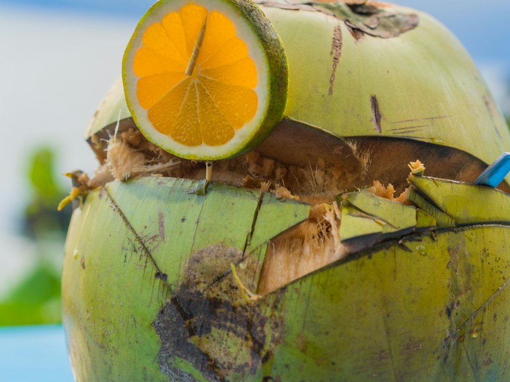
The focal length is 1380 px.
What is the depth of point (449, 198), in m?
0.497
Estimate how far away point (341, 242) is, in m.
0.474
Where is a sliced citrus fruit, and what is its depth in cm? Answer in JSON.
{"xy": [206, 73], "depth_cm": 49.2}
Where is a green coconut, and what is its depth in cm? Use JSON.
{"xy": [312, 262], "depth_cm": 47.6}
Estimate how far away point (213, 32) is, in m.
0.487
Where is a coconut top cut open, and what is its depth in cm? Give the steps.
Pixel: (368, 92)
Edges: (119, 81), (502, 117)
Span in the image = √((502 - 119)² + (117 - 81)²) = 385 px
Actual span ≈ 14.3 cm
Depth = focal length × actual span / span in the image = 1380 × 14.3 / 385 = 51.3 cm
